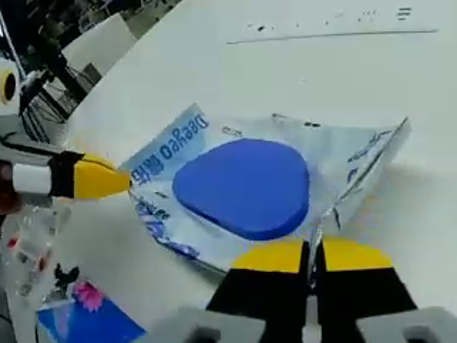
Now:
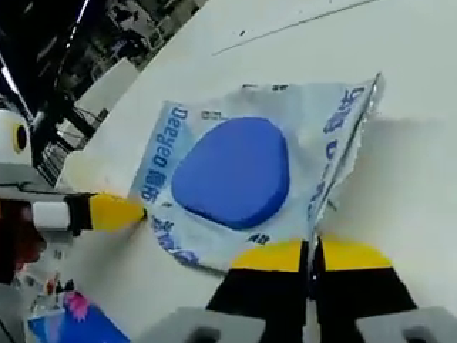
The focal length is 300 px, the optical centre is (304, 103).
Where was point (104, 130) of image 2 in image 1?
[96, 94]
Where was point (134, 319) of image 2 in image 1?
[151, 312]
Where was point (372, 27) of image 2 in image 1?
[399, 63]
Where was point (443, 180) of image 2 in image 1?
[451, 227]
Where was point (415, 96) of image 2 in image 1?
[435, 147]
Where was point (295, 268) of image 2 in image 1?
on the gripper
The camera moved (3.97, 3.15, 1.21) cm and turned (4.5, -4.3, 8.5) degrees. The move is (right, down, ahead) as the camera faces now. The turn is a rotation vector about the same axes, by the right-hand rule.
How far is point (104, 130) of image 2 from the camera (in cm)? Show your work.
In image 1: (96, 94)
Lens distortion: too large to triangulate
Depth by eye ≈ 56.6 cm
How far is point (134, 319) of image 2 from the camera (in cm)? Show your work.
In image 1: (151, 312)
Lens distortion: too large to triangulate
Depth by eye ≈ 13.7 cm
